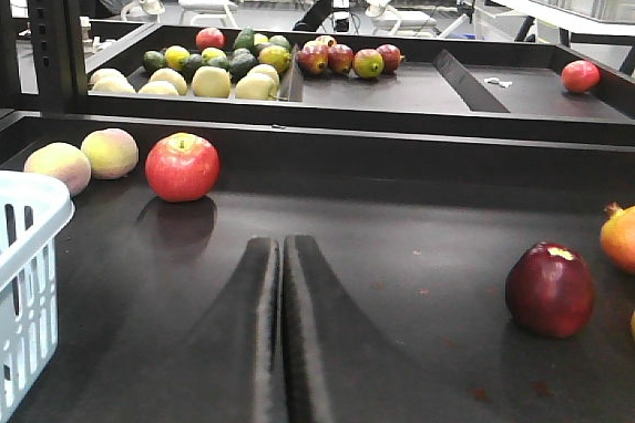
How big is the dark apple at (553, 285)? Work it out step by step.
Actual size ≈ 8.5 cm
Endpoints: (531, 331), (572, 249)
Apparent size = √((572 - 531)² + (331 - 249)²) = 92 px
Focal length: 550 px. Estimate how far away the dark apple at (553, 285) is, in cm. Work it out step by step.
Distance from the camera = focal length · actual size / apparent size = 550 · 8.5 / 92 = 50.8 cm
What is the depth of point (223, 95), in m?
1.141
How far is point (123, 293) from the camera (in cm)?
56.7
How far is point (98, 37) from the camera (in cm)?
152.0
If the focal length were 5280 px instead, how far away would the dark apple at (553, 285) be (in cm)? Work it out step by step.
Distance from the camera = focal length · actual size / apparent size = 5280 · 8.5 / 92 = 487.8 cm
